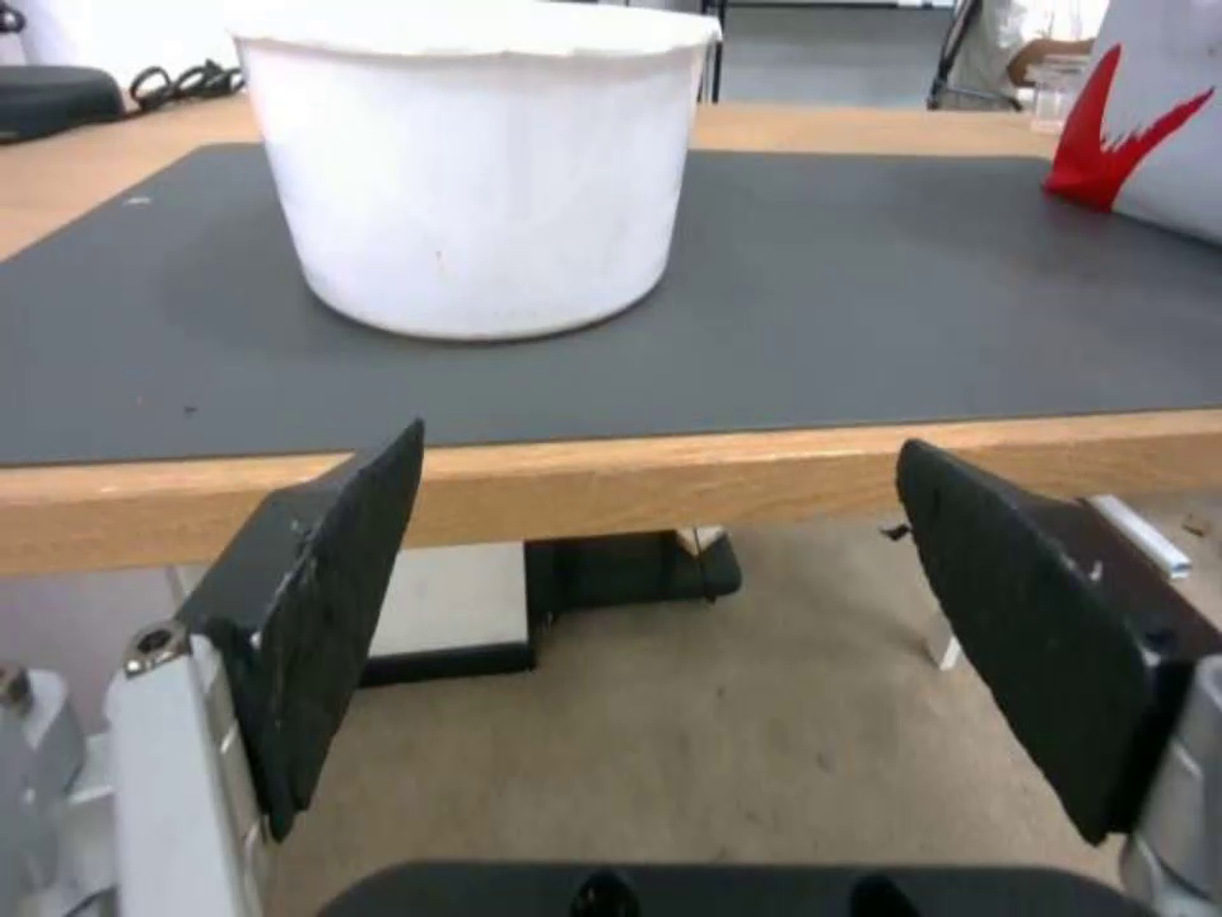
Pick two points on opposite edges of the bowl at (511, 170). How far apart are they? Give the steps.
Actual size ≈ 18.0 cm
Endpoints: (271, 170), (684, 170)
Size in pixels = 684 - 271 = 413 px
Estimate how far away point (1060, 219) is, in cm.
46.1
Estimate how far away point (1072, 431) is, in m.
0.252
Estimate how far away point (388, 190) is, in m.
0.234
